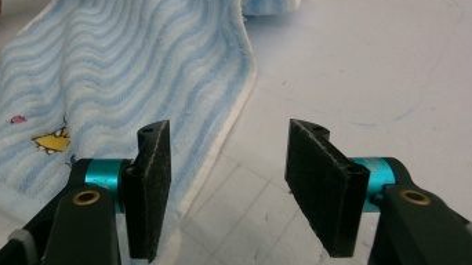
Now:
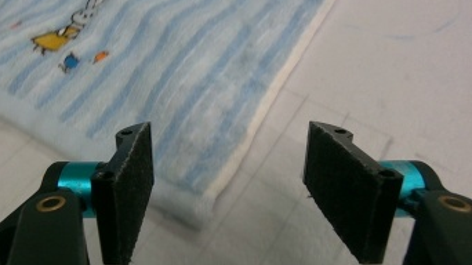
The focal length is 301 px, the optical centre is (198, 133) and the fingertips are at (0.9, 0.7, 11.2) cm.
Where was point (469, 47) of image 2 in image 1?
[426, 137]
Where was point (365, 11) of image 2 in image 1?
[332, 97]
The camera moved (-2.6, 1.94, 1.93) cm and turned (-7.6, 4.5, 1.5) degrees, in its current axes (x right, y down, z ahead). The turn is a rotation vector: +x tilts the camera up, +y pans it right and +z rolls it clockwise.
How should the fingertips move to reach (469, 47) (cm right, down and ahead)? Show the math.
In image 1: (426, 137)
Lens distortion: small
With the camera's turn undone = (426, 137) rotated by (7.6, -4.5, -1.5) degrees = (392, 92)
Disparity in x = 392 − 469 = -77 px
Pixels from centre = 392 − 198 = 194 px
Depth = (focal length × move right − pixels from centre × move ahead) ÷ disparity = (301 × (-2.6) − 194 × 1.93) ÷ (-77) = (-782.6 − 374.42) ÷ (-77) = -1157.02 ÷ (-77) = 15.0 cm
Right of the camera ≈ 13.7 cm
Down from the camera ≈ -4.3 cm
Offset = (right, down, depth) − fingertips = (13.7, -4.3, 15.0) − (0.9, 0.7, 11.2) = (12.8, -5.0, 3.8) cm
Between the fingers? no
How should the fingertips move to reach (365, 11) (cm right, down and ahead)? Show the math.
In image 1: (332, 97)
Lens distortion: small
With the camera's turn undone = (332, 97) rotated by (7.6, -4.5, -1.5) degrees = (306, 54)
Disparity in x = 306 − 365 = -59 px
Pixels from centre = 306 − 198 = 108 px
Depth = (focal length × move right − pixels from centre × move ahead) ÷ disparity = (301 × (-2.6) − 108 × 1.93) ÷ (-59) = (-782.6 − 208.44) ÷ (-59) = -991.04 ÷ (-59) = 16.8 cm
Right of the camera = (x − centre x) × depth ÷ focal length = (365 − 198) × 16.8 ÷ 301 = 9.3 cm
Down from the camera = (y − centre y) × depth ÷ focal length = (11 − 133) × 16.8 ÷ 301 = -6.8 cm
Offset = (right, down, depth) − fingertips = (9.3, -6.8, 16.8) − (0.9, 0.7, 11.2) = (8.4, -7.5, 5.6) cm
Between the fingers? no
